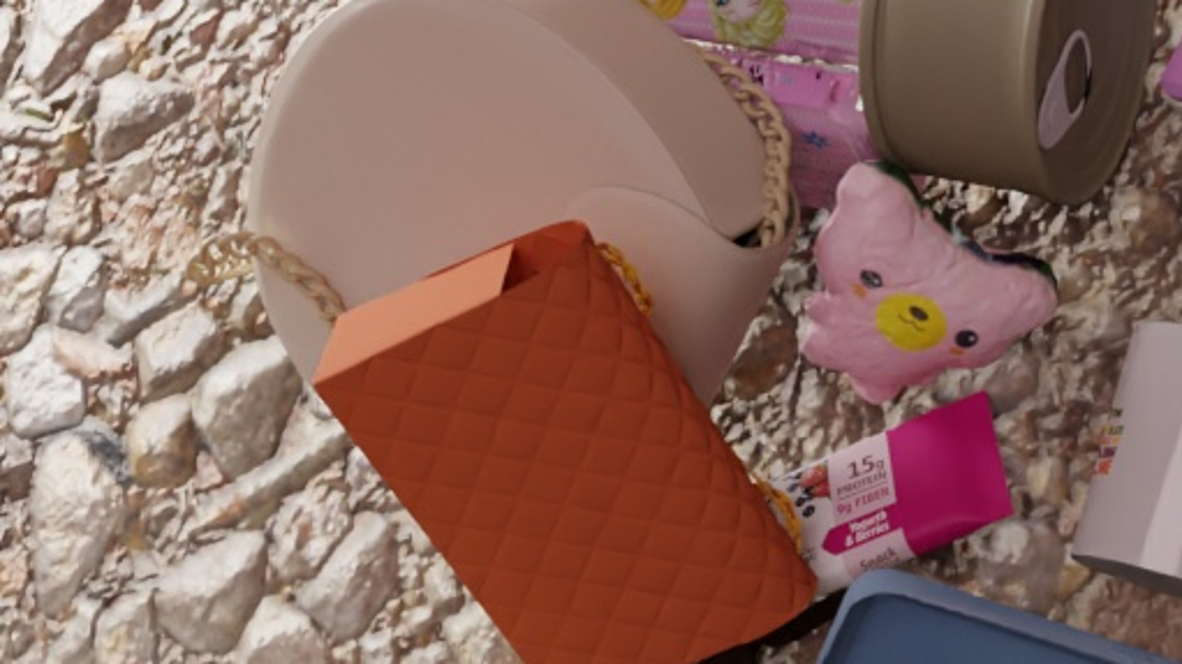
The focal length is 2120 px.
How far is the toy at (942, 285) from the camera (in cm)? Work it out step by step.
Edges: (837, 186), (1053, 316)
Real size ≈ 10.0 cm
Apparent size = √((1053 − 837)² + (316 − 186)²) = 252 px
Depth = focal length × real size / apparent size = 2120 × 10.0 / 252 = 84.1 cm
